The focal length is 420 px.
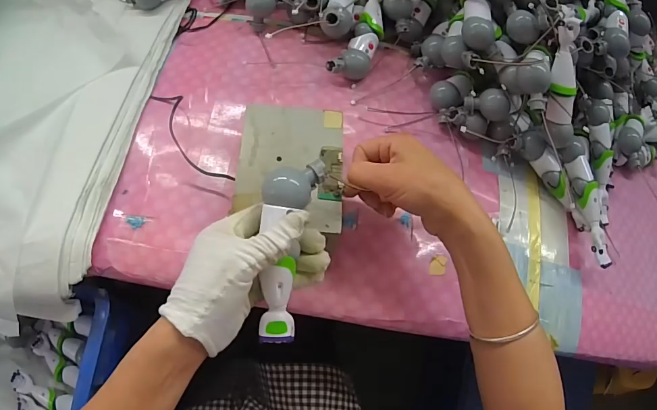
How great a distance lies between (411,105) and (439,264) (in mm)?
193

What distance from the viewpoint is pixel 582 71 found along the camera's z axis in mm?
450

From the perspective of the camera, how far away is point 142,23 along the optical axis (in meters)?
0.468

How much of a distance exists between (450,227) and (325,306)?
0.140 metres

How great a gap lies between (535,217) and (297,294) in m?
0.287

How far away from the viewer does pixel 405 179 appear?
0.310 meters

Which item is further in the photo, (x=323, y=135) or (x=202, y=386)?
(x=202, y=386)

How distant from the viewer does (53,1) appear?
0.468 m

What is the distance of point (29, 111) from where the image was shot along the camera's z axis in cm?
40.1

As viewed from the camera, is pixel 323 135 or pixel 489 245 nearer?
pixel 489 245

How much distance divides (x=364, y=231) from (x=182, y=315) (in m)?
0.202

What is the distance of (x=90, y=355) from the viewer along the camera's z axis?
369 mm

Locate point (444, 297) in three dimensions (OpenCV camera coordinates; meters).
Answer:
(0.115, 0.087, 0.389)

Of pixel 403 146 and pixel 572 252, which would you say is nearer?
pixel 403 146

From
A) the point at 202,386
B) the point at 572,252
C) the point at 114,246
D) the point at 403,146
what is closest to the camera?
the point at 403,146

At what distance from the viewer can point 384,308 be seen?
0.376 meters

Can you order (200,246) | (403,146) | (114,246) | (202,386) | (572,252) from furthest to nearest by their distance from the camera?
(202,386) → (572,252) → (114,246) → (403,146) → (200,246)

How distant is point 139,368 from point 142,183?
0.205 m

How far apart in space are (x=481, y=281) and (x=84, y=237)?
14.00 inches

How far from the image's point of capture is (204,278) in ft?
0.882

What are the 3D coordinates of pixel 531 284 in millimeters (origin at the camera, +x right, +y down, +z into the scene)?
(225, 78, 409)

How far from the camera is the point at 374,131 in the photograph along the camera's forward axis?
45.3 cm

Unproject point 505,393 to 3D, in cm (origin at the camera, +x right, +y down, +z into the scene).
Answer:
(15.0, 14.4, 28.9)
